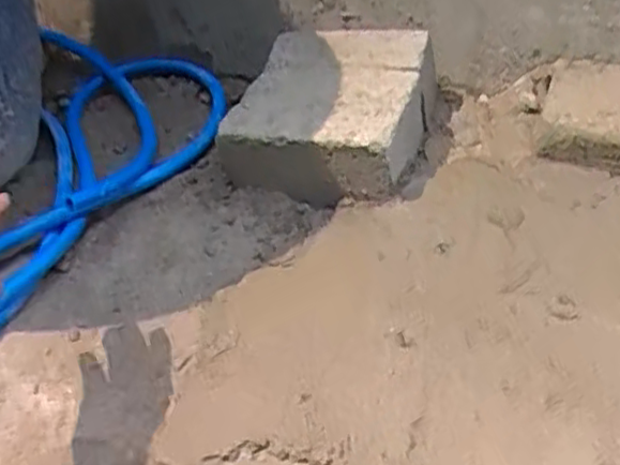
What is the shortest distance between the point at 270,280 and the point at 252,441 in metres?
0.189

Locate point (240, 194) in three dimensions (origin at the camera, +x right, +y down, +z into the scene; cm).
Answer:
(-8.0, -4.4, 86.6)

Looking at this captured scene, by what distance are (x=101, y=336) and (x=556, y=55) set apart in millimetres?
613

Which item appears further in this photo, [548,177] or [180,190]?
[180,190]

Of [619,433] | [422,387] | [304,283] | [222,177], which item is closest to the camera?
[619,433]

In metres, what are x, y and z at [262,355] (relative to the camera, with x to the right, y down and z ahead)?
(-0.045, 0.116, 0.714)

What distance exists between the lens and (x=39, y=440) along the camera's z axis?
699 millimetres

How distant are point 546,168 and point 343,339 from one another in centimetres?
31.9

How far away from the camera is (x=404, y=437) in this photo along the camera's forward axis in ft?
2.020

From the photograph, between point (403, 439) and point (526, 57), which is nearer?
point (403, 439)

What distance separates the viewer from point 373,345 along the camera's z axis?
0.686 metres

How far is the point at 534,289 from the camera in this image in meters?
0.709

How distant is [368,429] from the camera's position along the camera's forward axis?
0.627m

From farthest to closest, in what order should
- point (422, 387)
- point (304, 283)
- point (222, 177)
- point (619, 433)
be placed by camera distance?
point (222, 177), point (304, 283), point (422, 387), point (619, 433)

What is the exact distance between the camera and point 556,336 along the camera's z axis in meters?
0.669

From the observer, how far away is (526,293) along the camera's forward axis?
2.323ft

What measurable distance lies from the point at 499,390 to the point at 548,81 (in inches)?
16.71

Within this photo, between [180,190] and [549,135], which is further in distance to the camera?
[180,190]

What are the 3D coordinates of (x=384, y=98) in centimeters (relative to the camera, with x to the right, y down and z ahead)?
(8.3, -14.8, 82.2)

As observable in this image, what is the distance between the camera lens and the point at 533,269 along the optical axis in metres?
0.728

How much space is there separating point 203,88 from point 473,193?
0.444m

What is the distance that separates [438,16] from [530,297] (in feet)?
1.324

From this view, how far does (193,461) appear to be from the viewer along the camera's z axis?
0.629m
